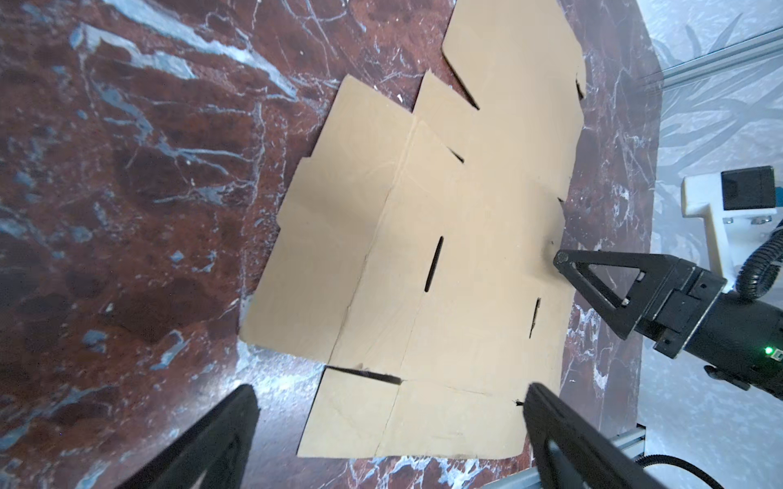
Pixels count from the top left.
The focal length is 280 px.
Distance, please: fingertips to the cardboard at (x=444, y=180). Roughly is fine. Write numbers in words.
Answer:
fifteen centimetres
